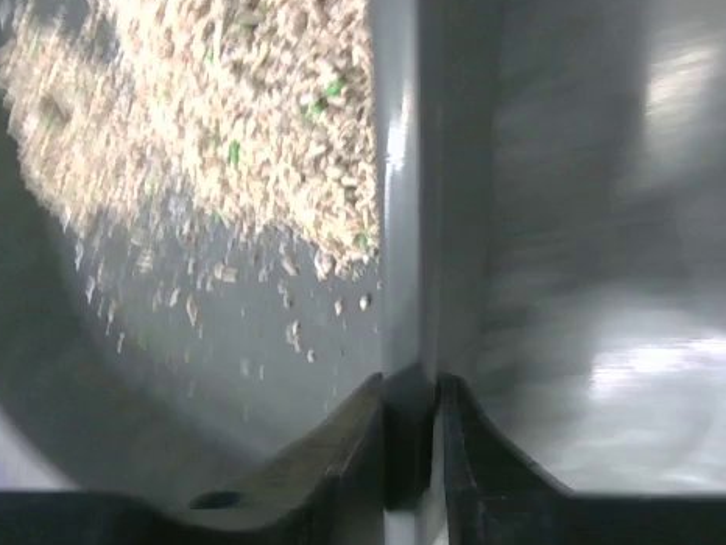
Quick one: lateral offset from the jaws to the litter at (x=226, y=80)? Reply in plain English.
0.060 metres to the left, more or less.

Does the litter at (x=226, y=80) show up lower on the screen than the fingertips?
No.

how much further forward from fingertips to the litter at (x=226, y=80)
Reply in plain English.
I'd say 0.092 metres.

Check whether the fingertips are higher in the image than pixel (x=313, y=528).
Yes.

